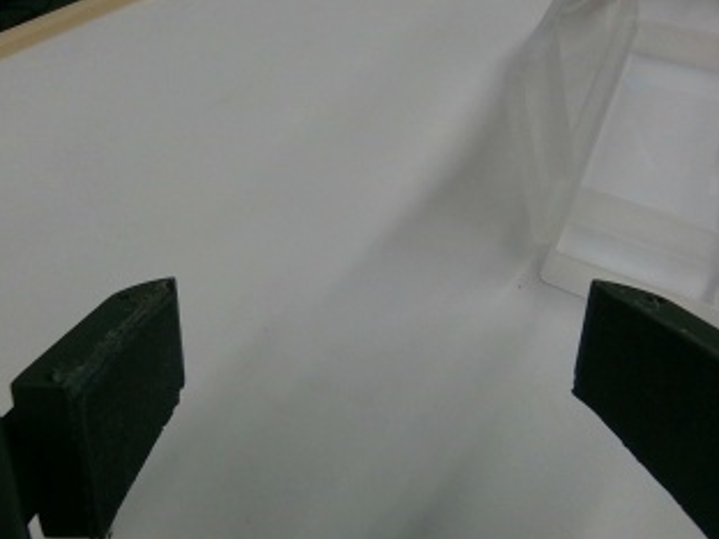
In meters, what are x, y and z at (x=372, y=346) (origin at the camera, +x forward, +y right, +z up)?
(0.194, 0.005, -0.030)

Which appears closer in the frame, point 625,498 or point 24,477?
point 24,477

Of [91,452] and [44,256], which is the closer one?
[91,452]

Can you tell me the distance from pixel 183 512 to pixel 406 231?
5.68 inches

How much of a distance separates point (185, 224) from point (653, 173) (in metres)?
0.232

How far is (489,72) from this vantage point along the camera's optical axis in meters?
0.313

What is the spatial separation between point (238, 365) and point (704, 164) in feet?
0.815

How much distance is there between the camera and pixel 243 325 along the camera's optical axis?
0.200m

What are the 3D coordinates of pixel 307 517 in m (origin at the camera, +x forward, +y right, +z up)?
(0.157, -0.016, -0.078)

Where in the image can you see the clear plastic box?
(655, 169)

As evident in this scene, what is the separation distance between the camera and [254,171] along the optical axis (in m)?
0.257

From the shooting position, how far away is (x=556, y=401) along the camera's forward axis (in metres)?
0.181

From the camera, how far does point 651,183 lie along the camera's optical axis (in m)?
0.252

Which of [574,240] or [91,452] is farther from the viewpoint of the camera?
[574,240]

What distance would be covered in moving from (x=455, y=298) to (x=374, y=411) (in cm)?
6.0

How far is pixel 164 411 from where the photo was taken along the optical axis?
8.6cm

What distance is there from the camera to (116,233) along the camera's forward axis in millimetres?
230

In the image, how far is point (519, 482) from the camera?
16.4cm
